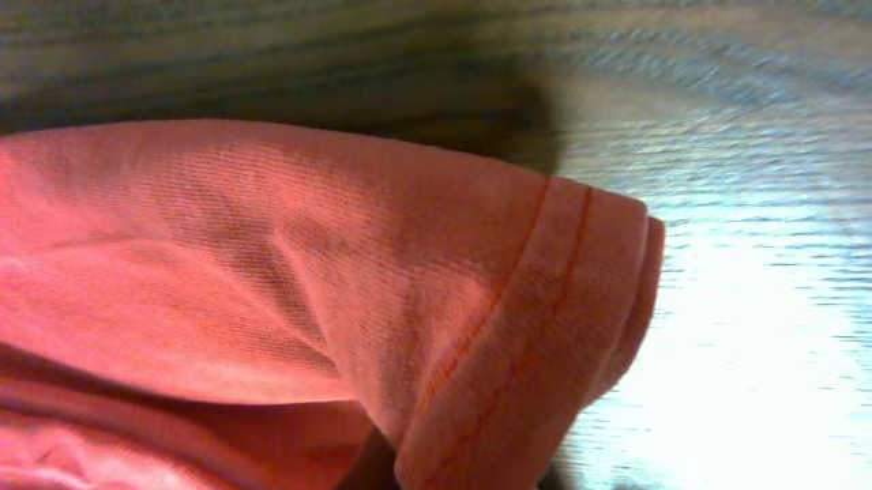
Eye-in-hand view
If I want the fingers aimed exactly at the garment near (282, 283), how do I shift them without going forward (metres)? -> left 0.032; up 0.025
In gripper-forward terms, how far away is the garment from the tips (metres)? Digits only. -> 0.010
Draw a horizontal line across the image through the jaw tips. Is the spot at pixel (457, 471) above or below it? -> below
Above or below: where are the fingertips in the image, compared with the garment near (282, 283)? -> below
